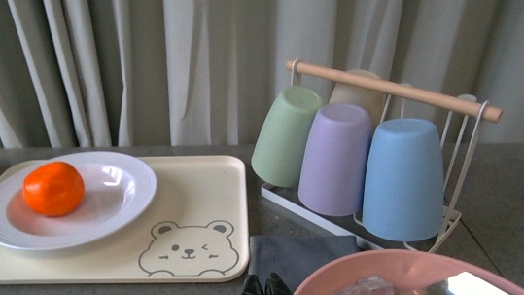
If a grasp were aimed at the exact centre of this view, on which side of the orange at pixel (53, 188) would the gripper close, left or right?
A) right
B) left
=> A
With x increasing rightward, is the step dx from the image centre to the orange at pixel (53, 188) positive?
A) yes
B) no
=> B
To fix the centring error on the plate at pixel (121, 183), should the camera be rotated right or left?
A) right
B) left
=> B
